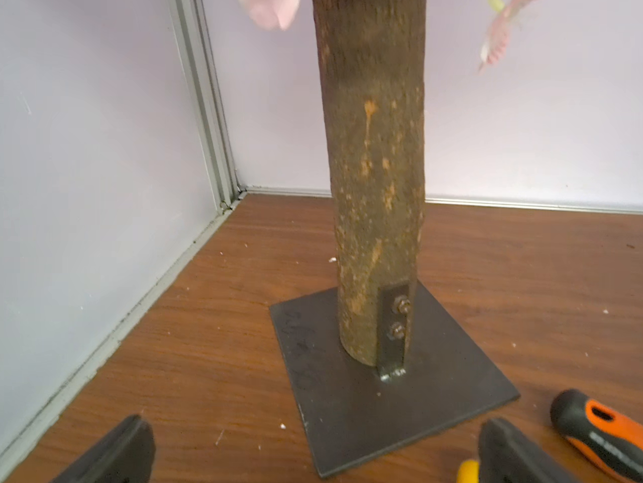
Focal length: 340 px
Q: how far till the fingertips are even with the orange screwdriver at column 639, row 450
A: Close to 4.5 cm.
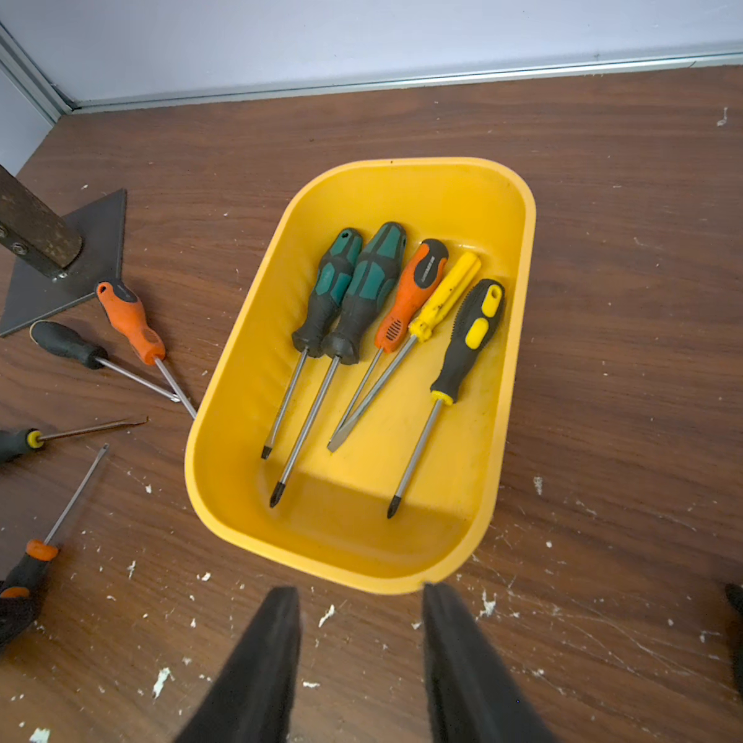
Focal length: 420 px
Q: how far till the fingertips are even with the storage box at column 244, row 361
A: Close to 18.4 cm.
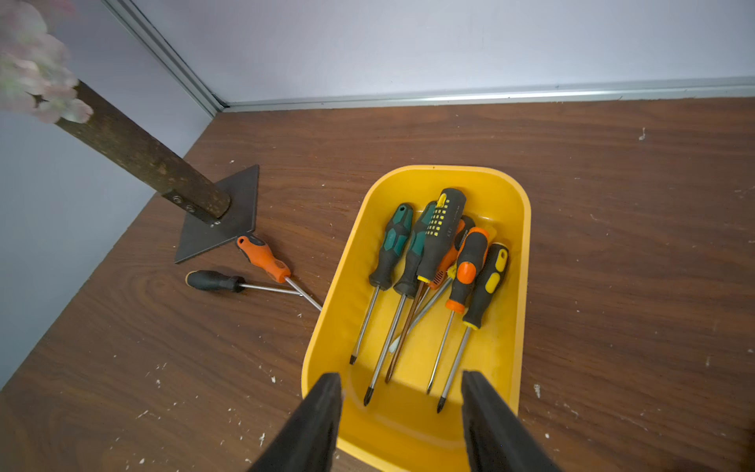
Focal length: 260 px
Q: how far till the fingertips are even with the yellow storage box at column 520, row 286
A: Close to 11.1 cm.
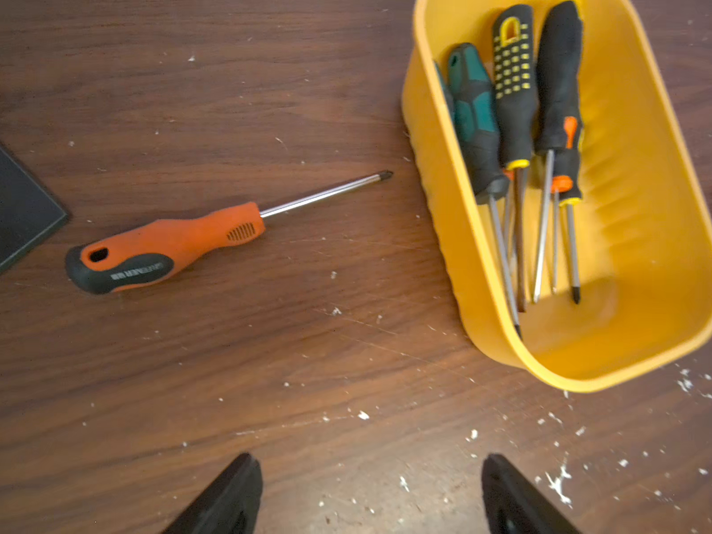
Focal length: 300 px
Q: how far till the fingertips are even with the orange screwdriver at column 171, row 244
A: Close to 9.5 cm.
